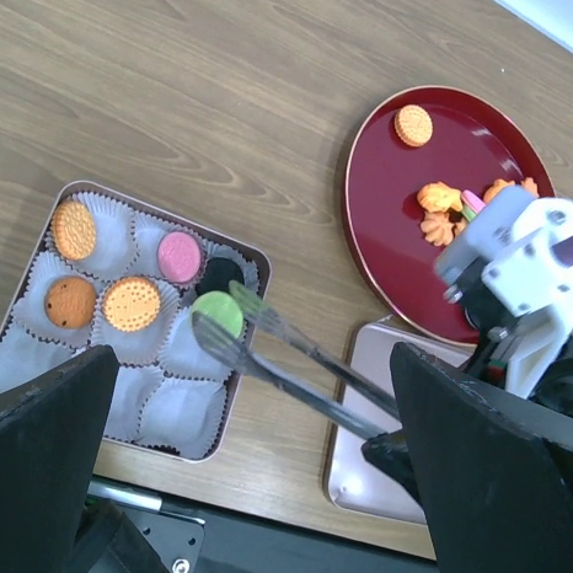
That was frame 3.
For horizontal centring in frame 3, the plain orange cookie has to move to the right.
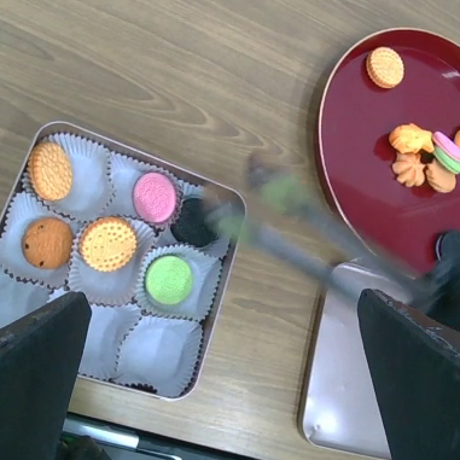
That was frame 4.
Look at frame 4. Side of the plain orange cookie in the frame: left.
